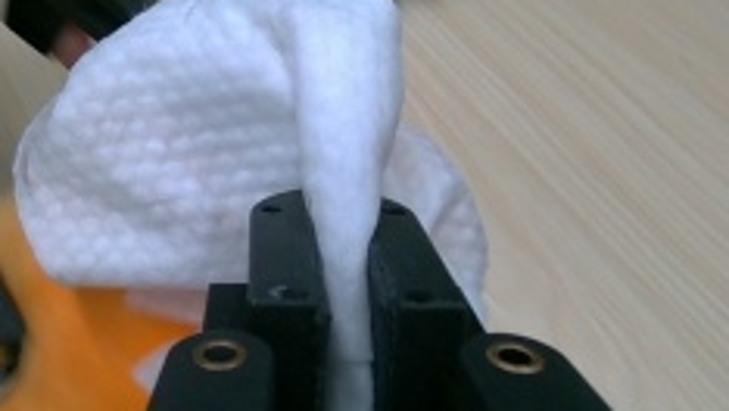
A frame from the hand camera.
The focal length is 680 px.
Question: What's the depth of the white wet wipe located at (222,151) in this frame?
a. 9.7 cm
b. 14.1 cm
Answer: a. 9.7 cm

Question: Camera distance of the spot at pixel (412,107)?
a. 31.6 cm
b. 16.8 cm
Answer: a. 31.6 cm

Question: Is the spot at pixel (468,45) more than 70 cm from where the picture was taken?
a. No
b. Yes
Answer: a. No

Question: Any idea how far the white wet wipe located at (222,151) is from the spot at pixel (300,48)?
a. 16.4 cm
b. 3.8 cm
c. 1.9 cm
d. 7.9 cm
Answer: c. 1.9 cm

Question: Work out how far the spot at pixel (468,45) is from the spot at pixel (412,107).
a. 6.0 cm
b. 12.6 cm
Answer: a. 6.0 cm

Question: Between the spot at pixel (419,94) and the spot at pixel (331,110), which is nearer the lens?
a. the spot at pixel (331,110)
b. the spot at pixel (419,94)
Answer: a. the spot at pixel (331,110)

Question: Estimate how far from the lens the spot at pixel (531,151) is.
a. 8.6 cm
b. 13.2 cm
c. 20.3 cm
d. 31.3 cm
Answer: d. 31.3 cm

